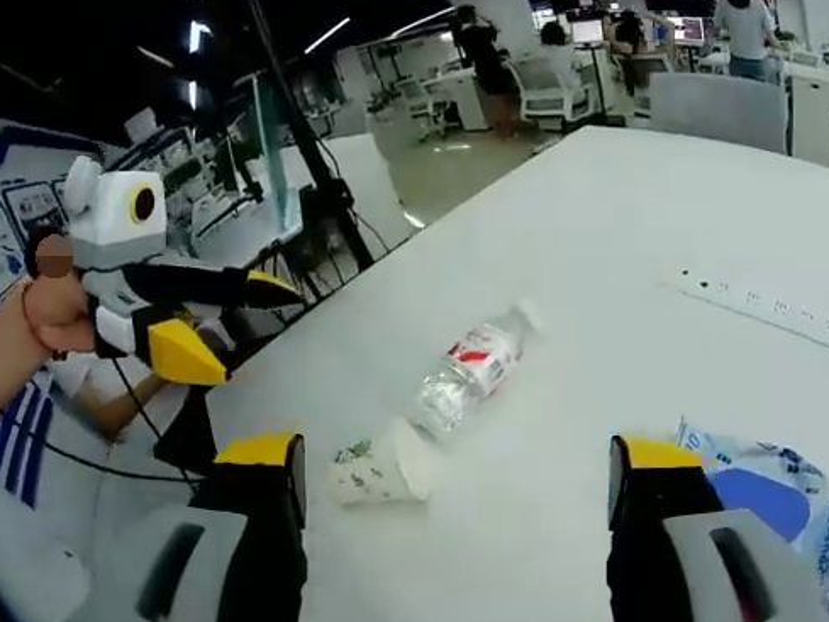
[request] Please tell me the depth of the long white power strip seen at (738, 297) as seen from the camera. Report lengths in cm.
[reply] It's roughly 33.2 cm from the lens.
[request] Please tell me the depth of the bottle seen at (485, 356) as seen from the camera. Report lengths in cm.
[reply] It's roughly 33.6 cm from the lens.
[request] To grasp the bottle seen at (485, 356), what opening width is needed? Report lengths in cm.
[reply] Something like 5.9 cm.
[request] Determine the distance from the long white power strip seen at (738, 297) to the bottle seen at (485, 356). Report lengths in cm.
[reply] Straight line: 32.2 cm.
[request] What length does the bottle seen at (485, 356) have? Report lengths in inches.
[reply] I make the bottle seen at (485, 356) about 6.9 in.
